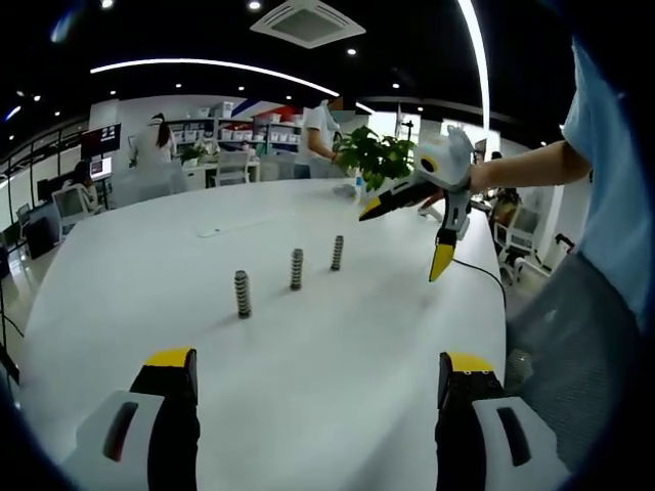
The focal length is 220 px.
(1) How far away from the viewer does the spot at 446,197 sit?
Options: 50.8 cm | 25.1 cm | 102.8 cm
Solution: 25.1 cm
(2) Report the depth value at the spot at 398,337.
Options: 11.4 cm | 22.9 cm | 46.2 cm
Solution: 22.9 cm
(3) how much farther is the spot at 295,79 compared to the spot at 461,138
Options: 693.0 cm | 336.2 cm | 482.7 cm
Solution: 336.2 cm
